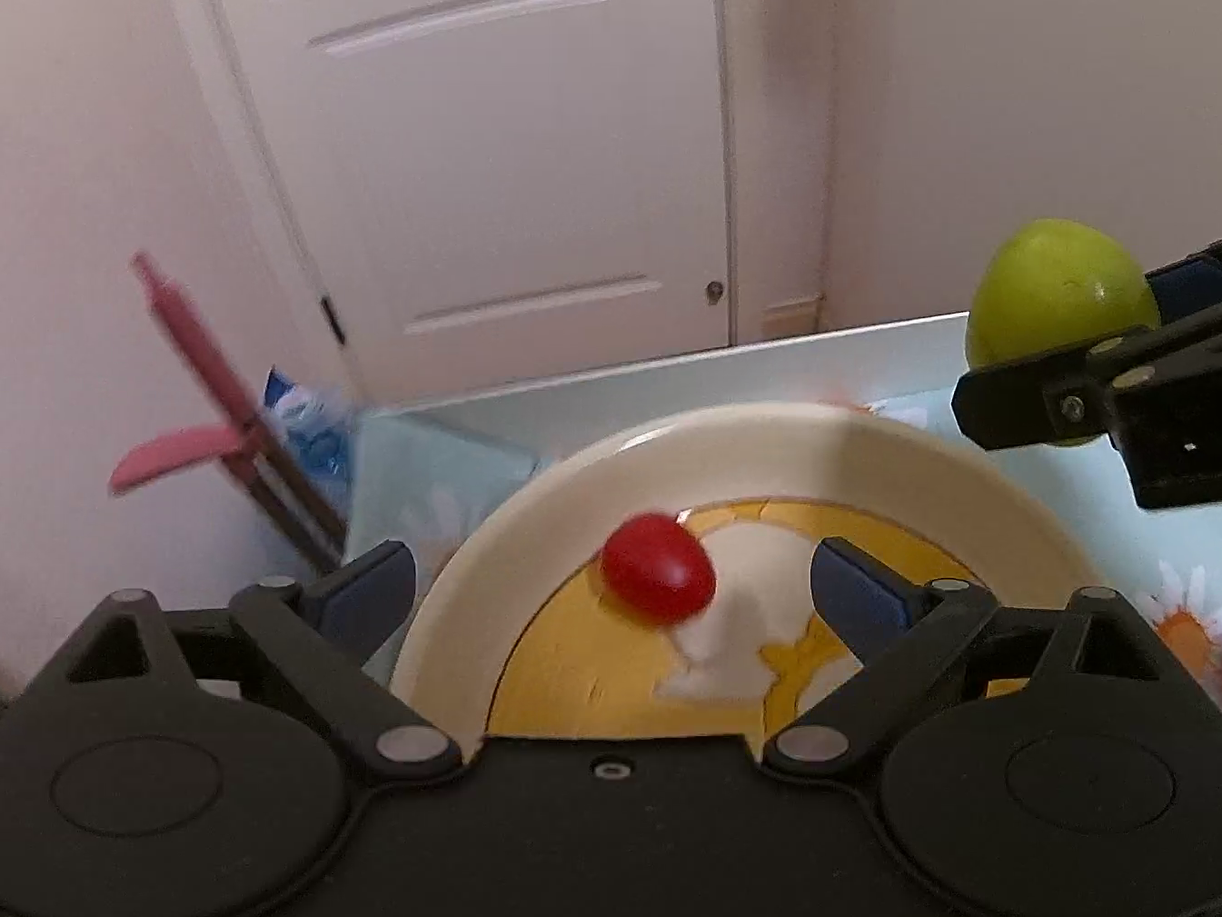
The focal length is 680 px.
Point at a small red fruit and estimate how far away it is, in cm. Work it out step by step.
Location: (658, 569)
Edges: (628, 520), (684, 622)
Apparent size = sqrt((684 - 628)^2 + (622 - 520)^2) = 116 px
True size ≈ 3.5 cm
Distance = focal length * true size / apparent size = 680 * 3.5 / 116 = 20.5 cm
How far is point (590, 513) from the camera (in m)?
0.210
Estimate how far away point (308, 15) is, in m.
0.827
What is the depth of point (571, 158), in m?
1.065
